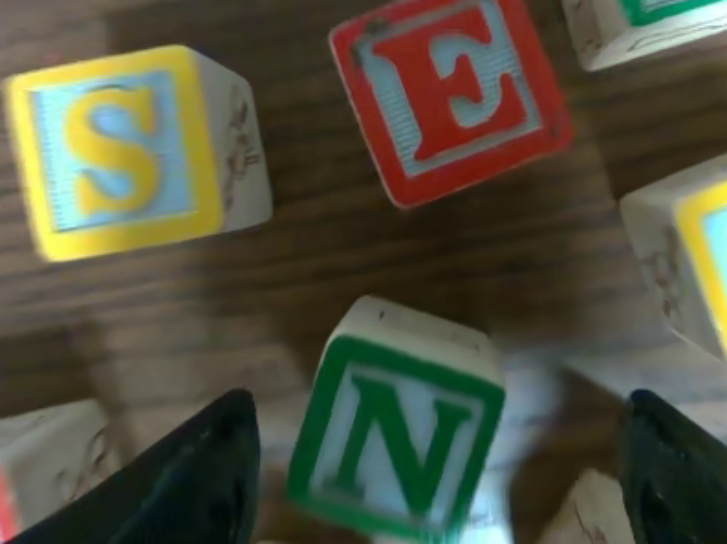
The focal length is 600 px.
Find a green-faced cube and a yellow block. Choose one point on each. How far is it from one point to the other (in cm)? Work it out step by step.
Green-faced cube: pixel (411, 385), depth ≈ 9.2 cm
Yellow block: pixel (108, 116), depth ≈ 9.2 cm
Offset in the image plane ≈ 6.3 cm
Depth offset = 9.2 − 9.2 = 0.0 cm
Total distance = √(offset in the image plane² + depth offset²) = √(6.3² + 0.0²) = 6.3 cm
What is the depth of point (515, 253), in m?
0.122
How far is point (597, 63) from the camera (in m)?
0.114
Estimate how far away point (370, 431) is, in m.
0.093
